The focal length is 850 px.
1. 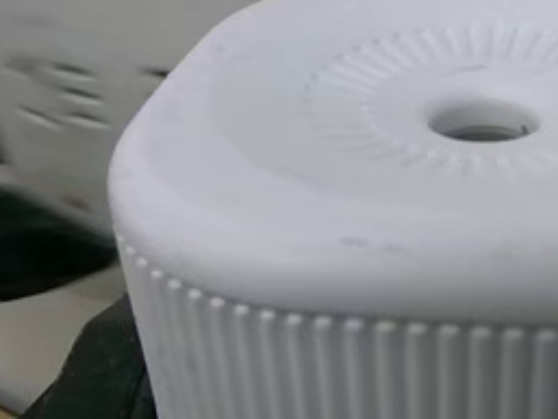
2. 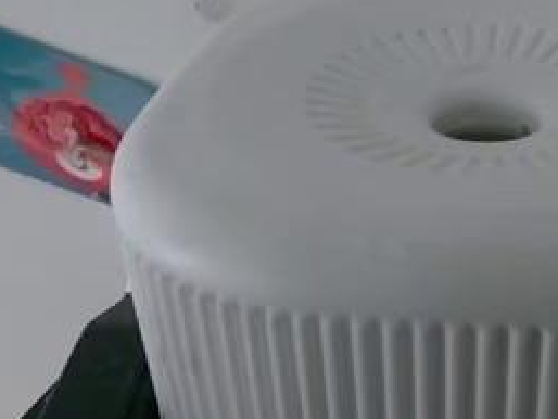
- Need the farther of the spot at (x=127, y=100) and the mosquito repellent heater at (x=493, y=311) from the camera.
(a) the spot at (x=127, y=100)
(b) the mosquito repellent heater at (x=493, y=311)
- (a) the spot at (x=127, y=100)
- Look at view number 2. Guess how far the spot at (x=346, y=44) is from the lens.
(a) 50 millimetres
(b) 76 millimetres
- (b) 76 millimetres
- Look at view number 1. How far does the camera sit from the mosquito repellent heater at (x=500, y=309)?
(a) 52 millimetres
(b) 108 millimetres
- (a) 52 millimetres
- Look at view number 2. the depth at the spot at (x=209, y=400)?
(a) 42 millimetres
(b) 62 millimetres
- (b) 62 millimetres
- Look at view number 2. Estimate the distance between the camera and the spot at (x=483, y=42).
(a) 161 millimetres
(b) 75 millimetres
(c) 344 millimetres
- (b) 75 millimetres
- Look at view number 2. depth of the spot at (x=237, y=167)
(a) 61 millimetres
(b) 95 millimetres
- (a) 61 millimetres
